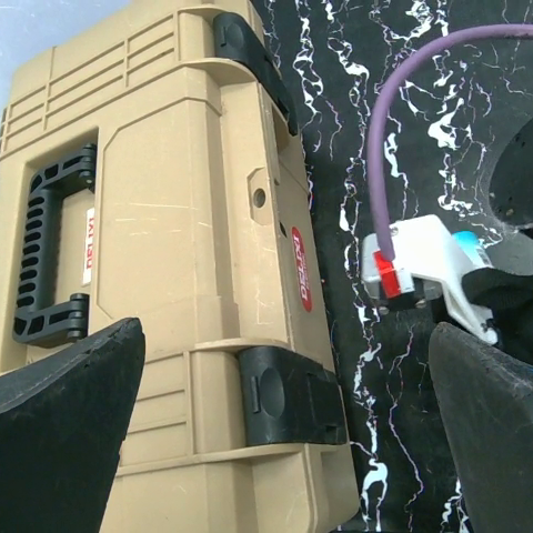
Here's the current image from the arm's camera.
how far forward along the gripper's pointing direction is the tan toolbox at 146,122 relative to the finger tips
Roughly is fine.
About 8 inches.
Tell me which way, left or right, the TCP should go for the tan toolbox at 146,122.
Left.
